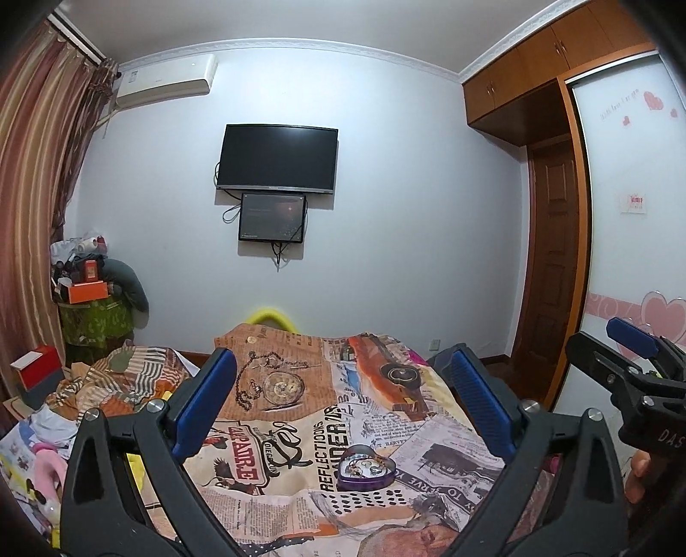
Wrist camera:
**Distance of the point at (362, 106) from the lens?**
Approximately 156.1 cm.

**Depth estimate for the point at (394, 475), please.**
It's 35.1 cm away.

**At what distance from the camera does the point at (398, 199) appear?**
169.0 cm.

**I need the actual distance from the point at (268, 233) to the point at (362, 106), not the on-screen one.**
Close to 110.0 cm.

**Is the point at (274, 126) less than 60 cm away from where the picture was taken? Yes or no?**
no

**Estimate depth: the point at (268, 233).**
Looks like 148.6 cm.

